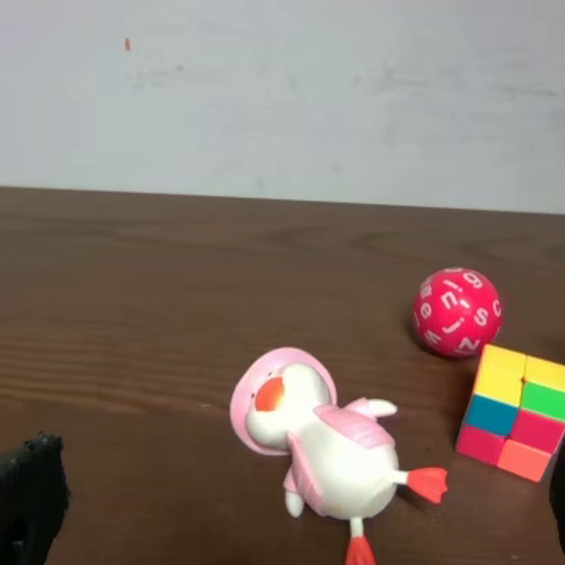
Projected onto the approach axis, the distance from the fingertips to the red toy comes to 0.232 metres.
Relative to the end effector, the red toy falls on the right.
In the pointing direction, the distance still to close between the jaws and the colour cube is 0.144 metres.
